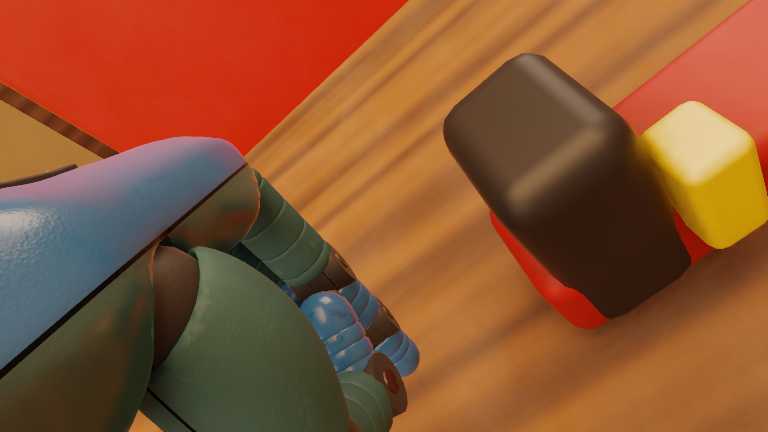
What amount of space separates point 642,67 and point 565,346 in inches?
4.95

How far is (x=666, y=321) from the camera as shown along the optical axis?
0.167 meters

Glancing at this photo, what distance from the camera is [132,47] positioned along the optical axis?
833 millimetres

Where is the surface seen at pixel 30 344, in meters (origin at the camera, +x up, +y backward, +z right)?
(-0.014, -0.056, -0.038)

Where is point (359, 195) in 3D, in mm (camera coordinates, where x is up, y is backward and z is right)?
(12, -300, -14)

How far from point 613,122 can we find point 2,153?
2.310 m

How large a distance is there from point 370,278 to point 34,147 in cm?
212.4

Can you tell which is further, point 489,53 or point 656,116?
point 489,53

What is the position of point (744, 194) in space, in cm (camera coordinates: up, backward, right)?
(0.5, -12.6, 8.8)

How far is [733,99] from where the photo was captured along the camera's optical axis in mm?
150

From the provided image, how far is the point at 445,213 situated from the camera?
25.1 cm

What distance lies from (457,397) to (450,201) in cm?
9.4

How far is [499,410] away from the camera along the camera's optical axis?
0.614 feet

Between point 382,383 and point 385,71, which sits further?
point 385,71

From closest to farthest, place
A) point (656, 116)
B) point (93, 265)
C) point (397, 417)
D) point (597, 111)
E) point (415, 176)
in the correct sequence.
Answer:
point (93, 265)
point (597, 111)
point (656, 116)
point (397, 417)
point (415, 176)

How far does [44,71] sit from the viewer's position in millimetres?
818

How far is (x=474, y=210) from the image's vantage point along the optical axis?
9.47 inches

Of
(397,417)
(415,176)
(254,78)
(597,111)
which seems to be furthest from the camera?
(254,78)

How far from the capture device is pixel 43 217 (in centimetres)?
6.7

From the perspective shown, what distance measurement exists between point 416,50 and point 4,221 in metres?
0.304

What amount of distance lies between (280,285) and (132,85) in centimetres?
84.3

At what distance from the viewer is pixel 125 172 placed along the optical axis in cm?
9.0

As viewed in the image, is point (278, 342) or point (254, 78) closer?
point (278, 342)
